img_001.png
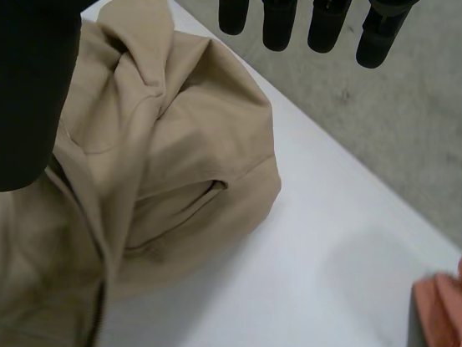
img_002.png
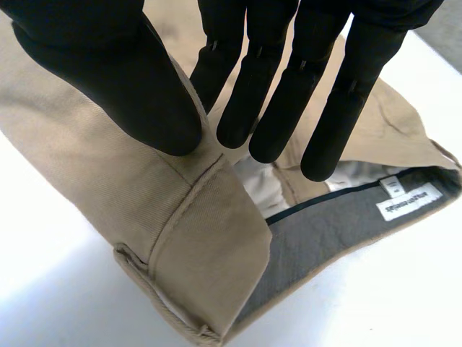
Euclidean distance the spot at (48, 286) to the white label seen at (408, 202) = 0.29 m
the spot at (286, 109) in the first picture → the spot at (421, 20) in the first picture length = 0.25 m
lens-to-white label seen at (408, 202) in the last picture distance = 0.26 m
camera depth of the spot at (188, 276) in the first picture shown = 0.22 m
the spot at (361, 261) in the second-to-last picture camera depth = 0.36 m
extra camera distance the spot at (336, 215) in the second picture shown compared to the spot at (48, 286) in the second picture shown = 0.09 m
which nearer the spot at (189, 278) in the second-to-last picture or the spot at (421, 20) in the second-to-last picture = the spot at (189, 278) in the second-to-last picture
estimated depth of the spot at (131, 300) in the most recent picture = 0.15 m
